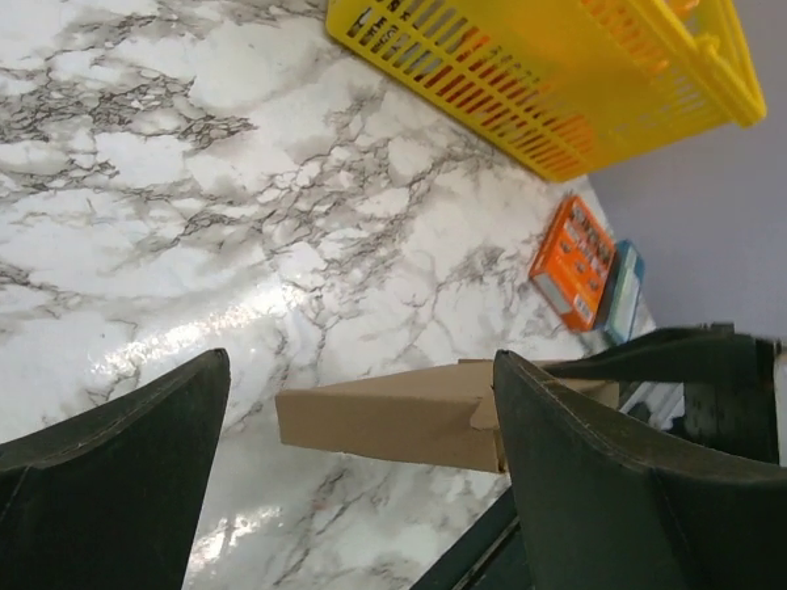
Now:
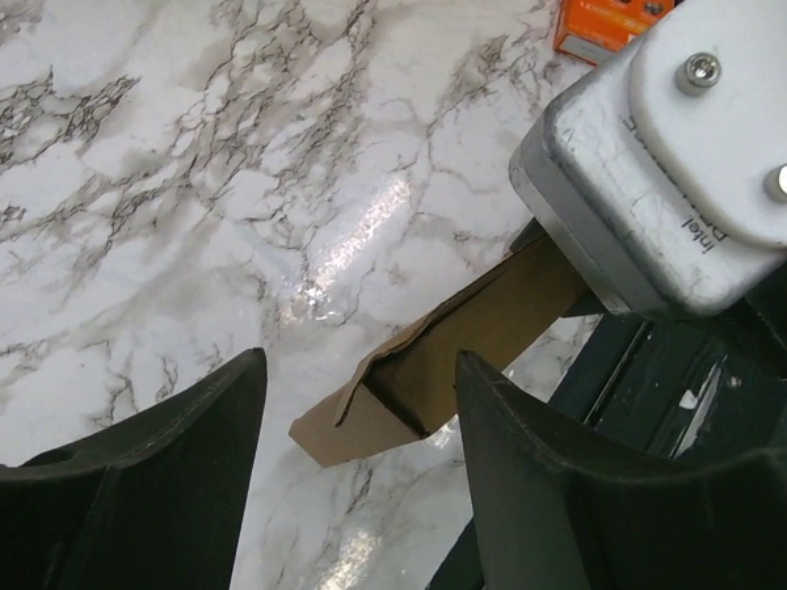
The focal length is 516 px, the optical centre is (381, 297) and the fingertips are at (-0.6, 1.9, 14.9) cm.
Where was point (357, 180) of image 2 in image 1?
[380, 296]
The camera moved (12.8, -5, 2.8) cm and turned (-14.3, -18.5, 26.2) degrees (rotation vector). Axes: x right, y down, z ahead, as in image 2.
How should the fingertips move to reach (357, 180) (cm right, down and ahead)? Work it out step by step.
Same point in image 1: (380, 296)
Lens distortion: small
Without the rotation = (380, 296) rotated by (14.3, 18.5, -26.2) degrees = (519, 125)
Disparity in x = 519 − 357 = 162 px
Pixels from centre = 519 − 381 = 138 px
Depth = (focal length × move right − pixels from centre × move ahead) / disparity = (516 × 12.8 − 138 × 2.8) / 162 = (6604.8 − 386.4) / 162 = 6218.4 / 162 = 38.4 cm
Right of the camera = (x − centre x) × depth / focal length = (357 − 381) × 38.4 / 516 = -1.8 cm
Down from the camera = (y − centre y) × depth / focal length = (180 − 297) × 38.4 / 516 = -8.7 cm
From the fingertips = (right, down, depth) − fingertips = (-1.8, -8.7, 38.4) − (-0.6, 1.9, 14.9) = (-1.2, -10.6, 23.5) cm
Is that point where the fingertips would close? no
